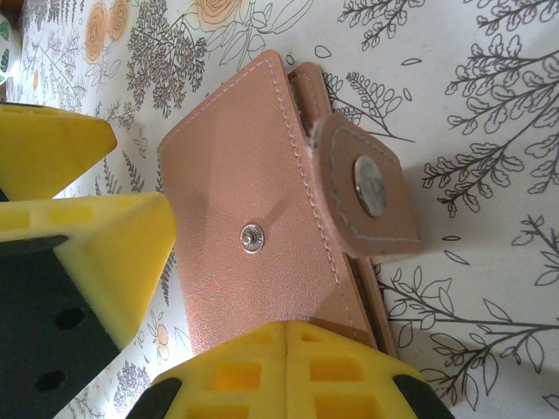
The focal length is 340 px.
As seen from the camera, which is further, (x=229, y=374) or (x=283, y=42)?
(x=283, y=42)

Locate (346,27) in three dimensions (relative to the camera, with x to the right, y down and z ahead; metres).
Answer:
(0.018, -0.052, 0.097)

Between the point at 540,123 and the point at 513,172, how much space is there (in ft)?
0.03

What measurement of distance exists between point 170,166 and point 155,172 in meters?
0.05

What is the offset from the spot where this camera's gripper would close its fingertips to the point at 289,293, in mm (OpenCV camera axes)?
(1, -12, 2)

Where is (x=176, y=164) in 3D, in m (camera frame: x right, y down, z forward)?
(-0.040, -0.017, 0.130)

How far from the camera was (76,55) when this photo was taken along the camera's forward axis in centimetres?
26.4

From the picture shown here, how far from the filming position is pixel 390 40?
3.47 inches

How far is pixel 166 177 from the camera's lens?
5.32 inches

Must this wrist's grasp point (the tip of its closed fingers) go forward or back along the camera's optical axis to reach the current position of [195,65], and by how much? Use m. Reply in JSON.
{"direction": "forward", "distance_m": 0.057}

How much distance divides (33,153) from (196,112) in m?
0.10

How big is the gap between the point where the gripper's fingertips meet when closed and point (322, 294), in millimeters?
17

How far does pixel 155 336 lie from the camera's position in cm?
17.5

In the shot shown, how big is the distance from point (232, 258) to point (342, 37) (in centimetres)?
7.5

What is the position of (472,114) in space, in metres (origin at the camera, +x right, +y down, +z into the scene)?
(0.042, -0.021, 0.075)

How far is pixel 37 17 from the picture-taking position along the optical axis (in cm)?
35.1

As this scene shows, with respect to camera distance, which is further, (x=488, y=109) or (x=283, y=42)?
(x=283, y=42)

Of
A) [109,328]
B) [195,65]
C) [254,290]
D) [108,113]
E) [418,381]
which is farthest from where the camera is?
[108,113]

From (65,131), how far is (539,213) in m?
0.19

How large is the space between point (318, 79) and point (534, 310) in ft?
0.26

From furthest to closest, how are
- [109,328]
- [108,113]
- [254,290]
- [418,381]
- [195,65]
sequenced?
[108,113]
[195,65]
[254,290]
[109,328]
[418,381]

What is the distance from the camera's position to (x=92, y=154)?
175 mm

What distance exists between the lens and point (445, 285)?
79mm

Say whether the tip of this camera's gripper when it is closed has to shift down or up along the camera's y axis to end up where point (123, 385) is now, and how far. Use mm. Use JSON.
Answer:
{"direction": "down", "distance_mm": 71}

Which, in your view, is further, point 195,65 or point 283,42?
point 195,65

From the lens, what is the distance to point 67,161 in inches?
6.71

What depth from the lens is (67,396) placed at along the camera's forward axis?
0.08m
